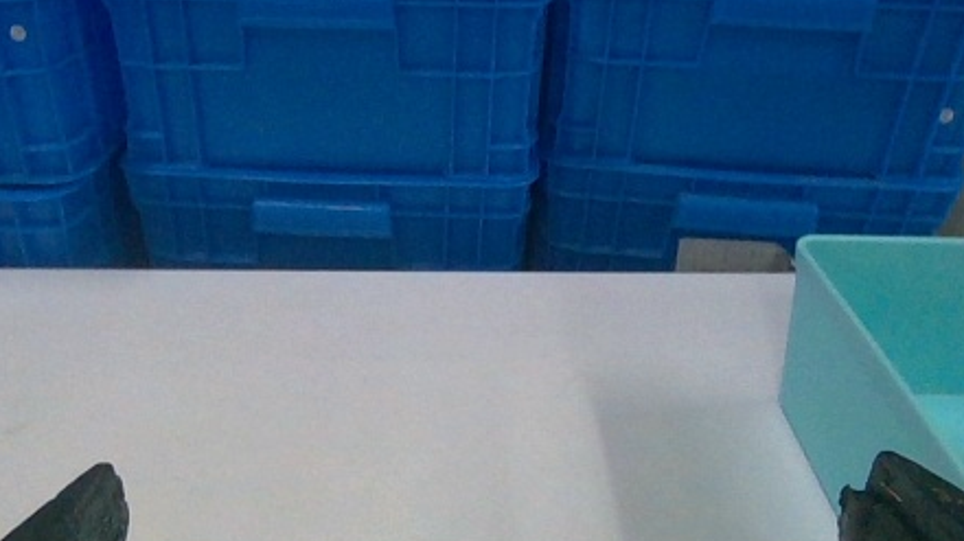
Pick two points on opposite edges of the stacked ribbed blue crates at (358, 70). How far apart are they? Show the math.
Actual size ≈ 29.5 cm
Edge pixels: (121, 70), (542, 70)
Size in the image = 542 - 121 = 421 px
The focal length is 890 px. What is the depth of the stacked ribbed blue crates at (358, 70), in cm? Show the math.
Distance = focal length × actual size / size in the image = 890 × 29.5 / 421 = 62.4 cm
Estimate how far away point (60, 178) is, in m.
0.618
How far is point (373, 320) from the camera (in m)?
0.579
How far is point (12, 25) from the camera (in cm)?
56.3
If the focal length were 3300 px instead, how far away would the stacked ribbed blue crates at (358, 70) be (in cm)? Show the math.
Distance = focal length × actual size / size in the image = 3300 × 29.5 / 421 = 231.2 cm
